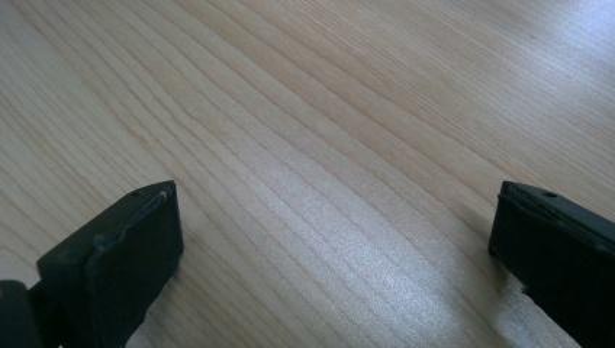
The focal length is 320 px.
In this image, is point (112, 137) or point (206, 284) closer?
point (206, 284)

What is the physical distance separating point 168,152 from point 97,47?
0.224ft

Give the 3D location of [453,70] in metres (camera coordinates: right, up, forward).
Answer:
(0.060, 0.043, 0.129)

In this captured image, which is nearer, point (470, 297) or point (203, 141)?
point (470, 297)

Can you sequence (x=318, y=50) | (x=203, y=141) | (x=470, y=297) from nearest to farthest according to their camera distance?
(x=470, y=297), (x=203, y=141), (x=318, y=50)

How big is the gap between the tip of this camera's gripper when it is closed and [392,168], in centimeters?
2.2

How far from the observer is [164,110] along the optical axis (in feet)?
0.397

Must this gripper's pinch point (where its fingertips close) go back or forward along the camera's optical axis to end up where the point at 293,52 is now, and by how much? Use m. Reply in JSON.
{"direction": "forward", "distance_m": 0.022}

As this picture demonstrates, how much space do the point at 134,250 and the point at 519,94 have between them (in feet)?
0.462

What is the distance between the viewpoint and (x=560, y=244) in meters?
0.061

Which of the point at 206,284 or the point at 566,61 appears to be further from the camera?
the point at 566,61

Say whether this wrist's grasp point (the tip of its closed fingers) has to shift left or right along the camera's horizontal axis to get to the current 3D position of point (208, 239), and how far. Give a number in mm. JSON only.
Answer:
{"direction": "left", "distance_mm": 40}

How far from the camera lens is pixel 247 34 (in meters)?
0.139

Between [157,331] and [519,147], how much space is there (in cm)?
13.2

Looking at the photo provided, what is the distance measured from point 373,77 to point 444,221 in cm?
6.3

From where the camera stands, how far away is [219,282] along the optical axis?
93 mm

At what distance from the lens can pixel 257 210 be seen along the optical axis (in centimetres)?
10.2

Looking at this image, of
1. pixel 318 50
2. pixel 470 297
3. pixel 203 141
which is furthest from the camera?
pixel 318 50

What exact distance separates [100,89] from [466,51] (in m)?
0.152

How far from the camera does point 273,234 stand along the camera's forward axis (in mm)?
99

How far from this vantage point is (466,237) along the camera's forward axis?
9.8 cm

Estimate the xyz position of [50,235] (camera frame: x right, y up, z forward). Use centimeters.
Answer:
(-8.1, -2.0, 9.9)

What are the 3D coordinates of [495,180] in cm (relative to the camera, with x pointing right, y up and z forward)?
(6.4, -0.2, 10.7)

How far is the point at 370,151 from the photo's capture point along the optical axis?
0.368ft

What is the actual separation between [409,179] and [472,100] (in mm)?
45

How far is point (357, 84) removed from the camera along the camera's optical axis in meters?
0.126

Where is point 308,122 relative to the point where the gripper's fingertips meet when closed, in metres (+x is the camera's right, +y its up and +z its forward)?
(-0.008, 0.026, 0.006)
